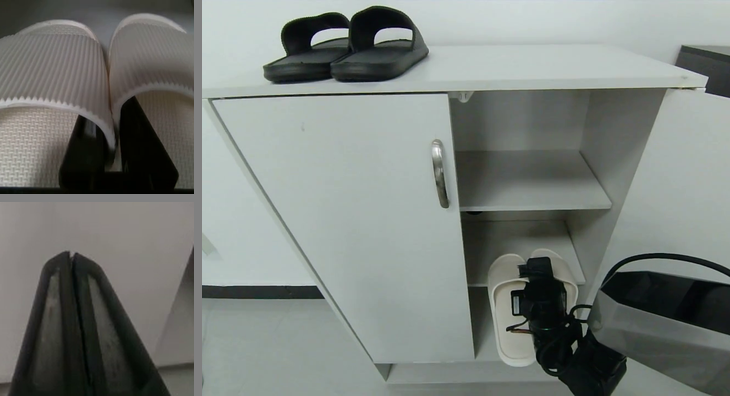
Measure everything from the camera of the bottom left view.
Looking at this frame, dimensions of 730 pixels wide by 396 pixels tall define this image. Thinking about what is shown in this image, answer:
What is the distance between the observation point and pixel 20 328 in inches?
14.60

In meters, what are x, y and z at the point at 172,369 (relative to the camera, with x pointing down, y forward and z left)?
(0.097, 0.591, -0.102)

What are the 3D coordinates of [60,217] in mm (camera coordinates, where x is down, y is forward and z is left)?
(-60, 294, 28)

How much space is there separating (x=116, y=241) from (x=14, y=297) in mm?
97

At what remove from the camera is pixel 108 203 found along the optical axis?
298 mm

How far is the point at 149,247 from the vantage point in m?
0.340

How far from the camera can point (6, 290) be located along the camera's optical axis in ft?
1.090

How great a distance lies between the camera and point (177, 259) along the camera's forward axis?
0.360 meters

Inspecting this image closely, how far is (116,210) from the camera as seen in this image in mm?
303

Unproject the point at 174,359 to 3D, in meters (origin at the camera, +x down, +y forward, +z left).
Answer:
(0.070, 0.496, -0.088)

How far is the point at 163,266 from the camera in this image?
1.183 feet

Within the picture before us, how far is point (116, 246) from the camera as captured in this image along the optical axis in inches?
12.96

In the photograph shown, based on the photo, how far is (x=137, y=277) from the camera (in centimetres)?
36.3
